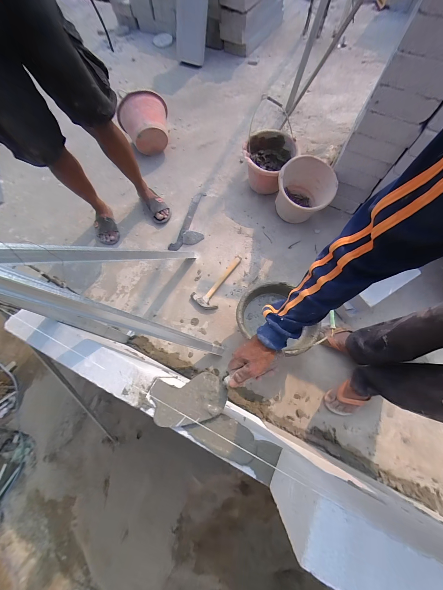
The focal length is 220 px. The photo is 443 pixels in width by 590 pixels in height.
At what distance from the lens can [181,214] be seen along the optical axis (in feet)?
4.075

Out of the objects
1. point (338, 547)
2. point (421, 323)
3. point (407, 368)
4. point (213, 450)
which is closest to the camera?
point (338, 547)

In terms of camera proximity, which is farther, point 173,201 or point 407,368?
point 173,201

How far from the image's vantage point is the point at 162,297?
1.071 m

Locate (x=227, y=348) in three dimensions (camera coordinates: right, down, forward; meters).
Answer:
(0.027, 0.232, 0.958)

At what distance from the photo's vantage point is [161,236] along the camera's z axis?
118.0 cm

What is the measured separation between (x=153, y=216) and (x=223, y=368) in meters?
0.869

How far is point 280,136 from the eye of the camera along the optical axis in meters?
1.197

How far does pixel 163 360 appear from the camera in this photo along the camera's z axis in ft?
3.015

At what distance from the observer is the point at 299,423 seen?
2.806 ft

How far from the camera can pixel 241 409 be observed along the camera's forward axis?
2.726 feet

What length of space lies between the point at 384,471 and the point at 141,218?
60.55 inches

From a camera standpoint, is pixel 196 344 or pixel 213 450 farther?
pixel 196 344

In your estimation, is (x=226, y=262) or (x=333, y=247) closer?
(x=333, y=247)

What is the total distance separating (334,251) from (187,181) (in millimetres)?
1246

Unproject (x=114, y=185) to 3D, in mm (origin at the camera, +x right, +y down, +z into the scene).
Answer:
(-645, -658, 1341)

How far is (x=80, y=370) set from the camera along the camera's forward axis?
0.525 meters

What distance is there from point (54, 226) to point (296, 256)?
1.380 metres

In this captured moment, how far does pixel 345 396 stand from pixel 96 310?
88.8 centimetres

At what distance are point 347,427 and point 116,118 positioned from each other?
190.1 centimetres

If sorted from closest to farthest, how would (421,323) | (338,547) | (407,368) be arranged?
(338,547) → (421,323) → (407,368)

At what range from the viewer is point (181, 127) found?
1.544m

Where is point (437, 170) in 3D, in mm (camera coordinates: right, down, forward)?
(212, -123, 219)
